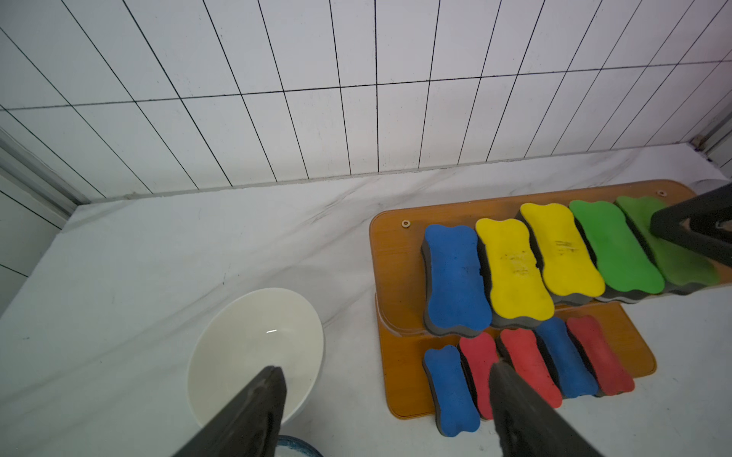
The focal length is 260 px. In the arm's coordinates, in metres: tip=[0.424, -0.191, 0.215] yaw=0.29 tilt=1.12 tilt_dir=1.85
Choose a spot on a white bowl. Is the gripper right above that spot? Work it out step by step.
White bowl: pixel (265, 330)
Going straight down, the gripper lands at: (373, 415)
Gap right in the image ≈ -0.121 m
Gap up in the image ≈ 0.073 m
Image right, in the arm's axes = (cos(yaw), sin(yaw)) = (cos(0.29), sin(0.29)) = (0.958, 0.286)
Image up, in the arm's axes = (-sin(yaw), cos(yaw)) = (-0.286, 0.958)
Move = gap right × image right + gap up × image up = -0.121 × (0.958, 0.286) + 0.073 × (-0.286, 0.958) = (-0.137, 0.035) m
Target = tip + move = (0.424, -0.191) + (-0.137, 0.035) = (0.287, -0.156) m
Distance to move = √((-0.137)² + 0.035²) = 0.141 m
Lined up (within 0.02 m)? 0.141 ≥ 0.02, so no
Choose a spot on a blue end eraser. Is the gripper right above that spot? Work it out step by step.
Blue end eraser: pixel (575, 381)
Going straight down, the gripper lands at: (373, 415)
Gap right in the image ≈ 0.189 m
Gap up in the image ≈ 0.023 m
Image right, in the arm's axes = (cos(yaw), sin(yaw)) = (cos(0.29), sin(0.29)) = (0.958, 0.286)
Image up, in the arm's axes = (-sin(yaw), cos(yaw)) = (-0.286, 0.958)
Move = gap right × image right + gap up × image up = 0.189 × (0.958, 0.286) + 0.023 × (-0.286, 0.958) = (0.174, 0.076) m
Target = tip + move = (0.424, -0.191) + (0.174, 0.076) = (0.598, -0.115) m
Distance to move = √(0.174² + 0.076²) = 0.190 m
Lined up (within 0.02 m)? 0.190 ≥ 0.02, so no
